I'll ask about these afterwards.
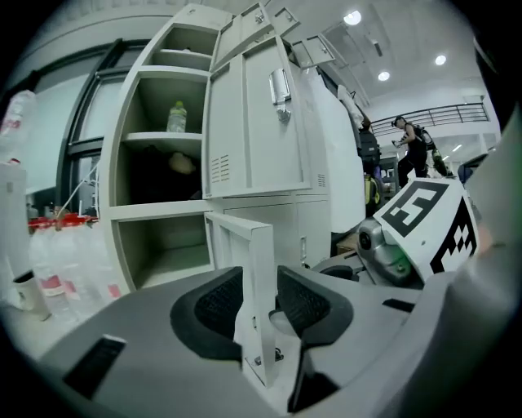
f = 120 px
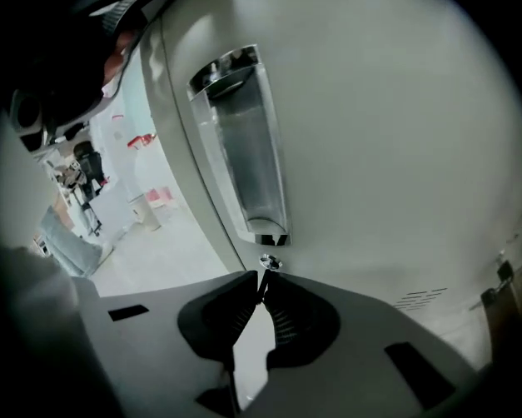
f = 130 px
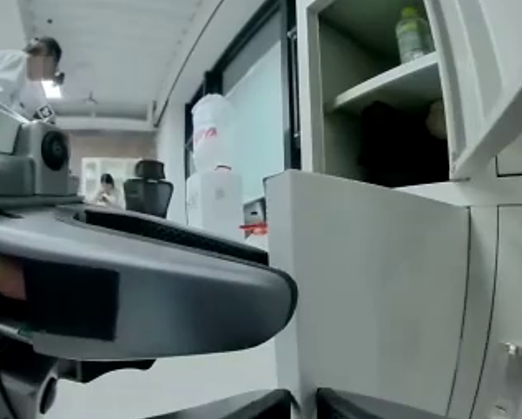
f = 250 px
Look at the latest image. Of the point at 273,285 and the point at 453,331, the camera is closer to the point at 273,285.
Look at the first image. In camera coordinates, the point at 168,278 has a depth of 34 centimetres.
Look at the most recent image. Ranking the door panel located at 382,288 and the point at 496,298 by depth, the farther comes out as the point at 496,298.
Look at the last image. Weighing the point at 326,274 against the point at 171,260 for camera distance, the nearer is the point at 171,260.
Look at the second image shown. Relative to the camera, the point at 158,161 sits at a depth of 42 centimetres.
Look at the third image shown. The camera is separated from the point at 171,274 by 7 centimetres.
